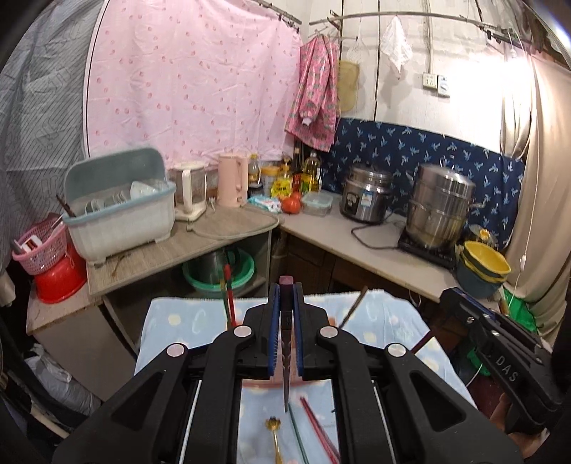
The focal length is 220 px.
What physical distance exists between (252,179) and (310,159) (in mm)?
348

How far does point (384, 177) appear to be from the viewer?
95.1cm

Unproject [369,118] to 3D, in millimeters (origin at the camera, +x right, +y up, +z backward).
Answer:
(527, 716, -1185)

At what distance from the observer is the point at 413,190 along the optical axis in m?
0.805

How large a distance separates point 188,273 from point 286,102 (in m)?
1.121

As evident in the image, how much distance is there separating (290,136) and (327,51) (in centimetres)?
64.1

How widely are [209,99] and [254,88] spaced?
11.86 inches

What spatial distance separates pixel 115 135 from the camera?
0.593 m

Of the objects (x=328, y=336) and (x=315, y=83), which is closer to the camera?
(x=328, y=336)

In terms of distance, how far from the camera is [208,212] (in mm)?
940

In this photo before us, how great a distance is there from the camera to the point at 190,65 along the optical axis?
0.672 m

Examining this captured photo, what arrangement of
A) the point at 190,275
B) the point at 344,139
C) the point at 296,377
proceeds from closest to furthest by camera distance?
the point at 296,377
the point at 190,275
the point at 344,139

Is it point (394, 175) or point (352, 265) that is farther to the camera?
point (394, 175)

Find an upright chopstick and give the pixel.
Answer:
(286, 343)

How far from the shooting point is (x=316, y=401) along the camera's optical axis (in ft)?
1.080

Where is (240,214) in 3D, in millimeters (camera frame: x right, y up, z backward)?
(-200, 75, -953)

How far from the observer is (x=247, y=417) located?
0.290 m

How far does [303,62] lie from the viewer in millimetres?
1089
